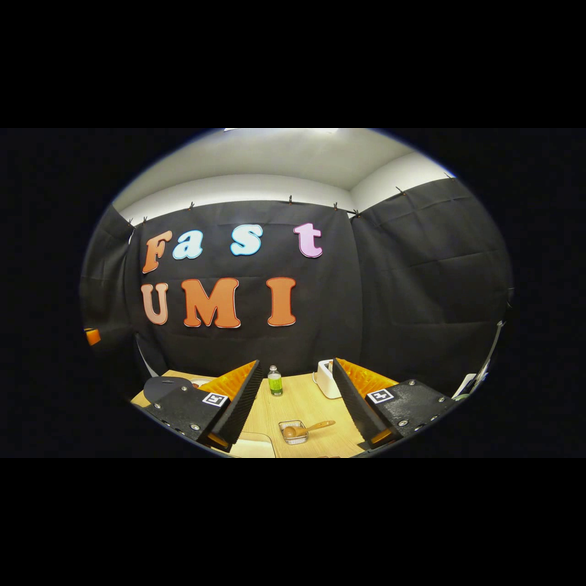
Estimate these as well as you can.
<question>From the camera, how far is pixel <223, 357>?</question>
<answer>around 0.746 meters</answer>
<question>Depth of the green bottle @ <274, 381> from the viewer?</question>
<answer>around 0.551 meters</answer>
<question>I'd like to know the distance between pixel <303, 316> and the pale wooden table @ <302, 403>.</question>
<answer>around 0.554 meters</answer>
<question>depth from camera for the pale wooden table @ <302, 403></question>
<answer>around 0.498 meters</answer>
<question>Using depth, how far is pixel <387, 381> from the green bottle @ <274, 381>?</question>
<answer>around 0.617 meters</answer>
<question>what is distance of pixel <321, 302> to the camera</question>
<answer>around 0.889 meters</answer>
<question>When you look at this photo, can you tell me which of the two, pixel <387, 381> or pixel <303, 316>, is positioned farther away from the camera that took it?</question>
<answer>pixel <303, 316></answer>
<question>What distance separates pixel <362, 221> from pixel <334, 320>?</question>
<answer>around 0.938 meters</answer>
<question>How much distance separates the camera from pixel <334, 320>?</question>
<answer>around 0.903 meters</answer>
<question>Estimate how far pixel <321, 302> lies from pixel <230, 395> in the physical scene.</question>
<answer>around 0.844 meters</answer>
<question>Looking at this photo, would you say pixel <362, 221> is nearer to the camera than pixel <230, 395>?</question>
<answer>no</answer>
